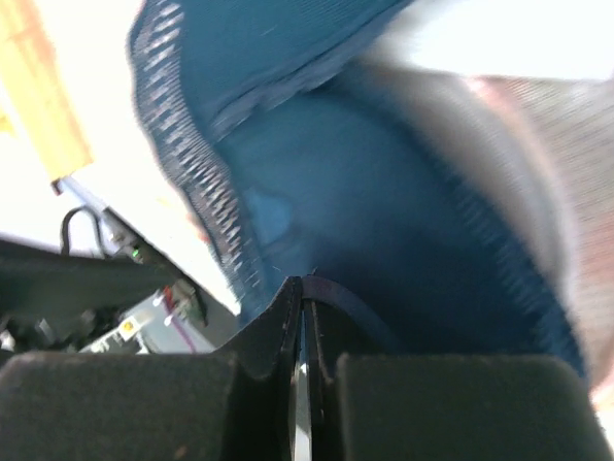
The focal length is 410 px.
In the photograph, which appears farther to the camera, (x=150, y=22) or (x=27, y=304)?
(x=27, y=304)

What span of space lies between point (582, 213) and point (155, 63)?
0.422 feet

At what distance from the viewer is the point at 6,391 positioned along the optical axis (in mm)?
33

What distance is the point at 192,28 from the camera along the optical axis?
11.0cm

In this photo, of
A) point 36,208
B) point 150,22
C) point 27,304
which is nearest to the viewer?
point 150,22

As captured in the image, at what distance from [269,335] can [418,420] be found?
0.203ft

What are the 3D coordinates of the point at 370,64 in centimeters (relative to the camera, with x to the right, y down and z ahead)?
(1.7, -4.4, 10.7)

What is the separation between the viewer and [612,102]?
8.6cm

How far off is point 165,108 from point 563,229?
12.4 centimetres

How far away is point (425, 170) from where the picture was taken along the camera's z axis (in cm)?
11.2

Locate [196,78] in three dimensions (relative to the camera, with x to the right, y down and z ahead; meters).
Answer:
(-0.033, -0.045, 0.120)

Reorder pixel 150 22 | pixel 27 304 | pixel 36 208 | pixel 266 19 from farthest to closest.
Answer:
pixel 36 208
pixel 27 304
pixel 150 22
pixel 266 19

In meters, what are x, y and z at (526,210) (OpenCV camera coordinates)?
(0.058, -0.005, 0.107)

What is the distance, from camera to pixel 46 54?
332 millimetres

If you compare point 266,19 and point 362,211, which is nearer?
point 266,19

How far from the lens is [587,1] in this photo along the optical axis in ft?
0.26

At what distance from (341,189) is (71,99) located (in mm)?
344

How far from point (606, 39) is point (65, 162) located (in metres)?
0.43

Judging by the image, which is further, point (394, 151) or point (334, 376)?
point (394, 151)

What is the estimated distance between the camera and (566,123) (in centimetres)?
9.3

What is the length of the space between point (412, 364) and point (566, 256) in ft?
0.30

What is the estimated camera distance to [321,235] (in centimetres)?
14.0

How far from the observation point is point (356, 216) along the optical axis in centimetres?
12.9
